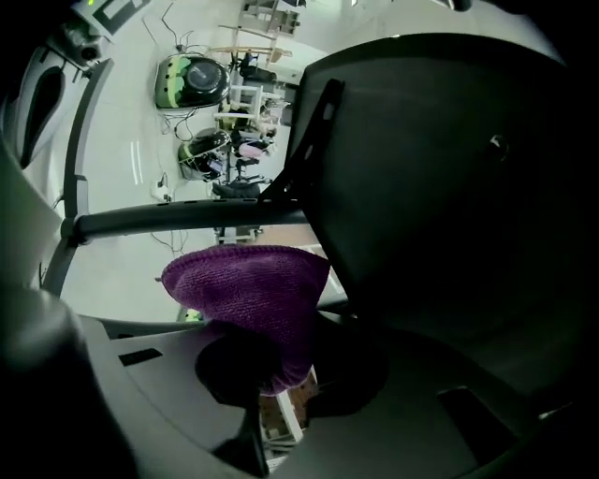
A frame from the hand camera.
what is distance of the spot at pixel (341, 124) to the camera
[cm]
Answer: The camera is 14.6 cm from the spot at pixel (341, 124).
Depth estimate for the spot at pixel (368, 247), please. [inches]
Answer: Approximately 5.2 in.
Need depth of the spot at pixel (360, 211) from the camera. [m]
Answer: It's 0.139 m away.
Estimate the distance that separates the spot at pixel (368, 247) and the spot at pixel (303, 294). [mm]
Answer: Estimated: 81 mm.
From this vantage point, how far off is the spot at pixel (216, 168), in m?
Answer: Looks like 1.043 m.
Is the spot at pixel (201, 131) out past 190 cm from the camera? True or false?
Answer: False
